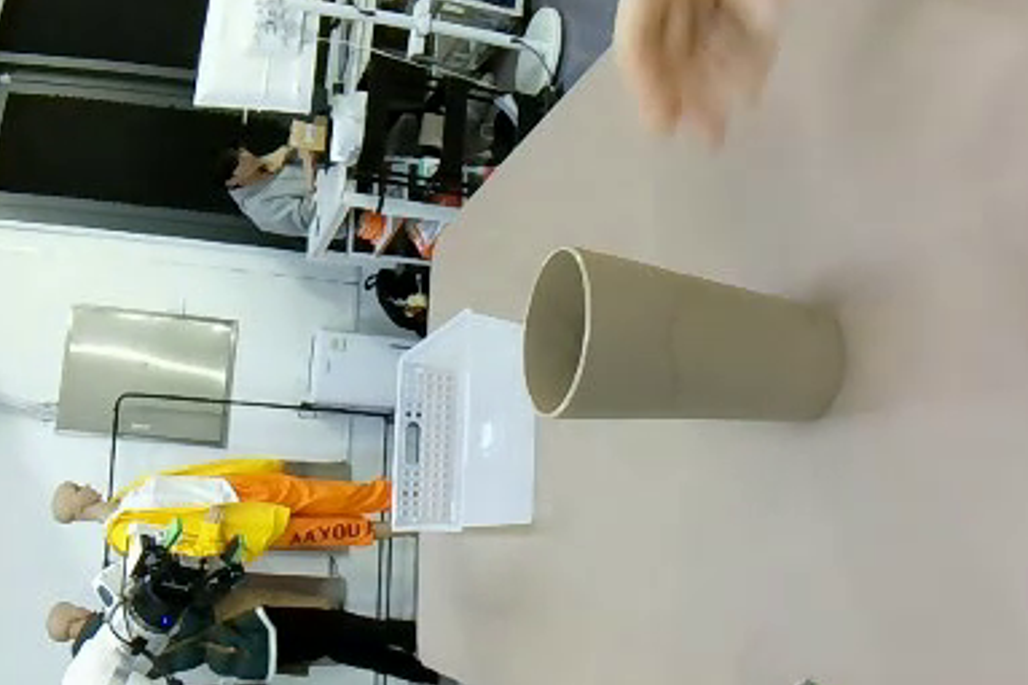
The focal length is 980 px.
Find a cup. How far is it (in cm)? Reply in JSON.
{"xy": [626, 339], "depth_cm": 45.2}
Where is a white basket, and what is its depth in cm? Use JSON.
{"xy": [465, 415], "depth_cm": 107.5}
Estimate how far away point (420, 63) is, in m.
3.304
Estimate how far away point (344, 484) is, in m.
3.925
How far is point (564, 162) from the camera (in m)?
0.913
